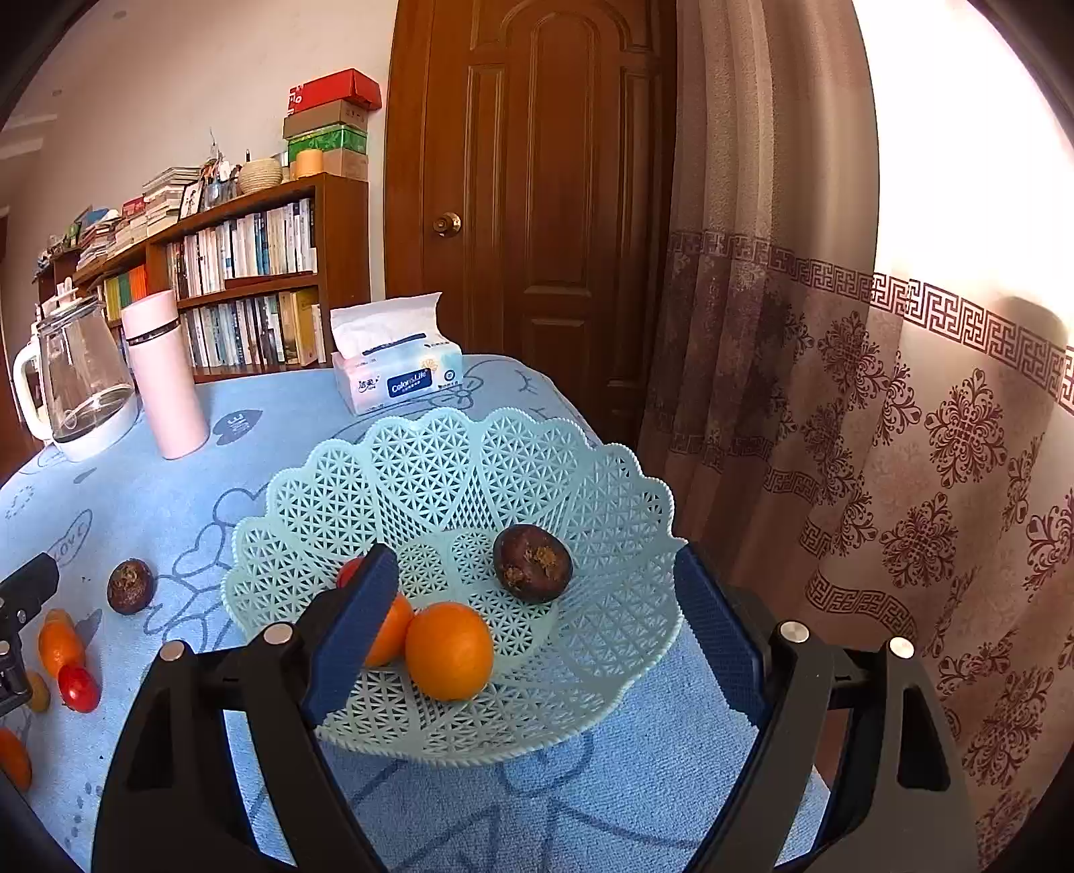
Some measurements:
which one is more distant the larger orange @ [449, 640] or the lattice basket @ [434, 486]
The lattice basket.
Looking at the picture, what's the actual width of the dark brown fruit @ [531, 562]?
About 0.042 m.
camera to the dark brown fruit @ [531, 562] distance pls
About 0.194 m.
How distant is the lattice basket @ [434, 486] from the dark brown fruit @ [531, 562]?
About 0.096 m.
